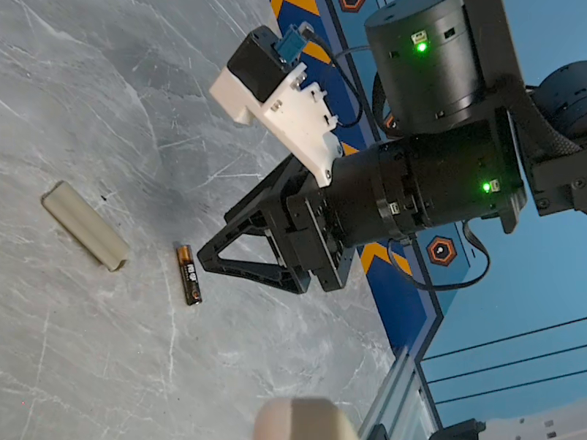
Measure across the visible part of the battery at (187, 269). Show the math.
True span ≈ 4.3 cm
Endpoints: (183, 246), (194, 304)
Apparent span = √((194 − 183)² + (304 − 246)²) = 59 px
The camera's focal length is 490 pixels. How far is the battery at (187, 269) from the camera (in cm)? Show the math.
Depth = focal length × true span / apparent span = 490 × 4.3 / 59 = 35.7 cm
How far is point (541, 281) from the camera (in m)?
0.730
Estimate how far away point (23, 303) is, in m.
0.259
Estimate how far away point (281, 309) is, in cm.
49.0
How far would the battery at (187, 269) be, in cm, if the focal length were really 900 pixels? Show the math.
Depth = focal length × true span / apparent span = 900 × 4.3 / 59 = 65.6 cm
